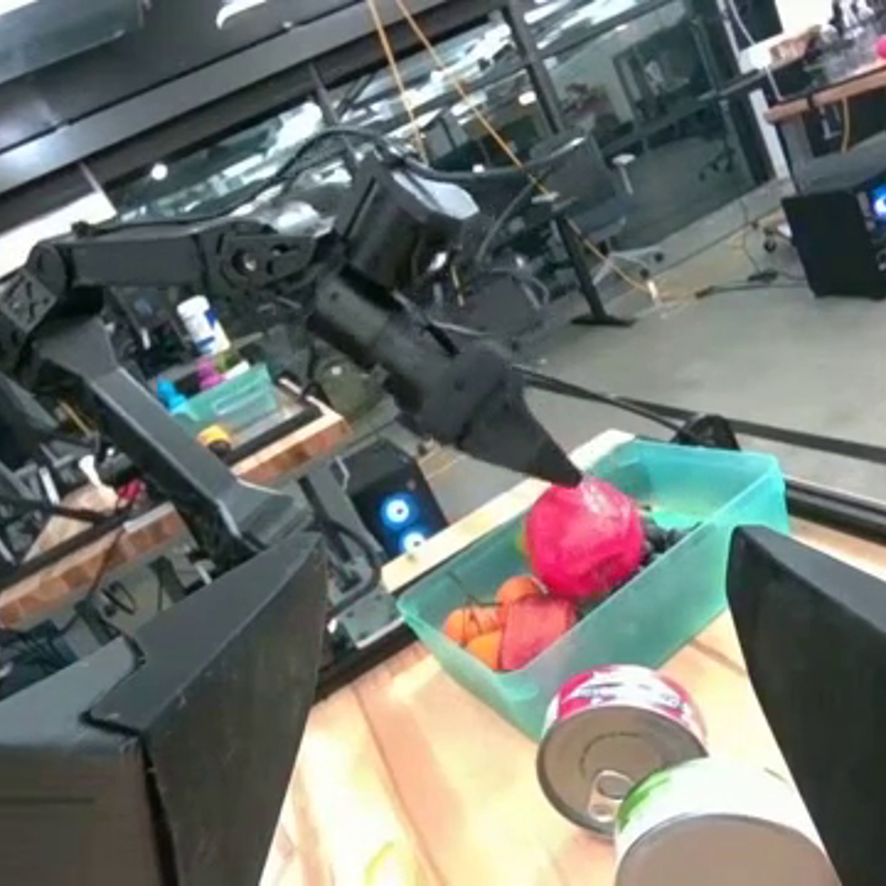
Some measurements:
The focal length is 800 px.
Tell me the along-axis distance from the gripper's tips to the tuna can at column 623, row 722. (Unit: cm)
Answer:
21.2 centimeters.
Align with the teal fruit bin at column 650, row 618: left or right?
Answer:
Right.
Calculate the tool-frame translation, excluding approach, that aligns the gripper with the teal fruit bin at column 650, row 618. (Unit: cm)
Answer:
10.2 centimeters to the right, then 22.6 centimeters down.
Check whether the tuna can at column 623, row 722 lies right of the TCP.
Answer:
Yep.
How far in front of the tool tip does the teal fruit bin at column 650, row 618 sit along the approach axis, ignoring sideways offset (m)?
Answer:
0.332 meters.
